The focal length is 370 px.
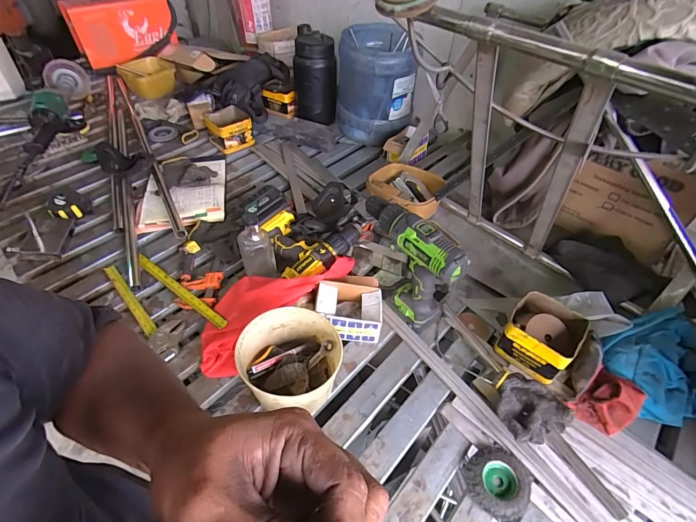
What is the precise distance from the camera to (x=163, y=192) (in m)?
0.976

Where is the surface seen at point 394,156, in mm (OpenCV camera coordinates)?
(138, -309, 1090)

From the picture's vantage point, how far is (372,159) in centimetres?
115.9

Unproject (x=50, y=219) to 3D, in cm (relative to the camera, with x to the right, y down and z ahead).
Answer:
(-70.9, -9.9, 87.6)

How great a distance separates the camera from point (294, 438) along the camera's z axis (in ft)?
0.670

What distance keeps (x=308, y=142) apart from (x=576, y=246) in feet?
2.622

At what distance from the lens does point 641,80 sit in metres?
0.382

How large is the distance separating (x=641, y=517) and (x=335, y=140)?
1.116 m

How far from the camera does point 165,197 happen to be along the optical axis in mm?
962

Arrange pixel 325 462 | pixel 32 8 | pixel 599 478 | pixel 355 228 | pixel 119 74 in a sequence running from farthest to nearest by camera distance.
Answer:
pixel 32 8 > pixel 119 74 > pixel 355 228 > pixel 599 478 > pixel 325 462

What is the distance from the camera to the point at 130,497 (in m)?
0.342

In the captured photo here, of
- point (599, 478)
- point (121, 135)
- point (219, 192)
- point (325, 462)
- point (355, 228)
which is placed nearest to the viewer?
point (325, 462)

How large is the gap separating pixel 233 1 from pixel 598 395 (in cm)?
161.7

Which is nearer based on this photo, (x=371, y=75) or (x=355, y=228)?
(x=355, y=228)

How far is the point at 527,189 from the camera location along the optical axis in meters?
0.845

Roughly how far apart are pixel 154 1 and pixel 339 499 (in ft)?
6.072

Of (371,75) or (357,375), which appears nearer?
(357,375)

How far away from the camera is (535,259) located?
33.74 inches

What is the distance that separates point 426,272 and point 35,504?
56.9cm

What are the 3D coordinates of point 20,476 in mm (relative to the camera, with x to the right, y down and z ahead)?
(-178, 117, 200)

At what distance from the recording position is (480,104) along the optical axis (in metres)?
0.597

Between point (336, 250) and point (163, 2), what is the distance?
137.2cm
